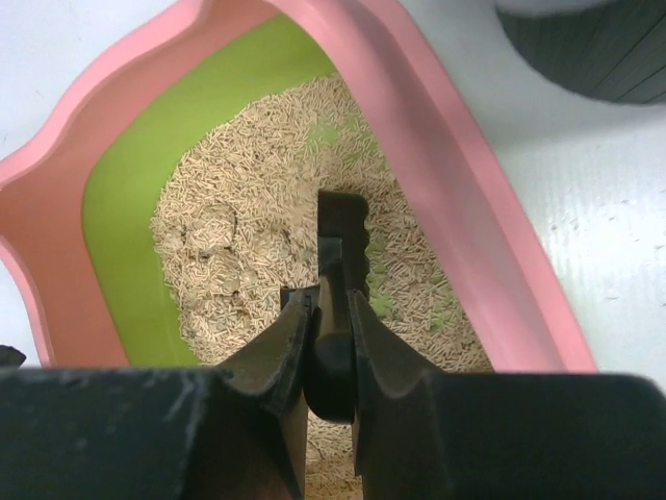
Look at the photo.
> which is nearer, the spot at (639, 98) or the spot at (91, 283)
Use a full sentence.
When the spot at (639, 98) and the spot at (91, 283) are compared by distance to the camera, the closer is the spot at (639, 98).
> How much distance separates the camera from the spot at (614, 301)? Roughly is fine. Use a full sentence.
Along the camera's viewing axis, the spot at (614, 301) is 10 inches out.
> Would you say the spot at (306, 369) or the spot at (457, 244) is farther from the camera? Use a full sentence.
Of the spot at (306, 369) and the spot at (457, 244), the camera is farther from the spot at (457, 244).
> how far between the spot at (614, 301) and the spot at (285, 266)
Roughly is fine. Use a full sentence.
The Euclidean distance from the spot at (614, 301) to the spot at (285, 266) measures 9 inches.
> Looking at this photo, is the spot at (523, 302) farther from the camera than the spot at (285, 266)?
no
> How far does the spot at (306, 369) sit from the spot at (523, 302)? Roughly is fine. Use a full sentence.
A straight line from the spot at (523, 302) to the spot at (306, 369) would be 4 inches long.
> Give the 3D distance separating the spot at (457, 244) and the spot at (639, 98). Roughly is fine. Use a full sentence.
The distance of the spot at (457, 244) from the spot at (639, 98) is about 6 inches.
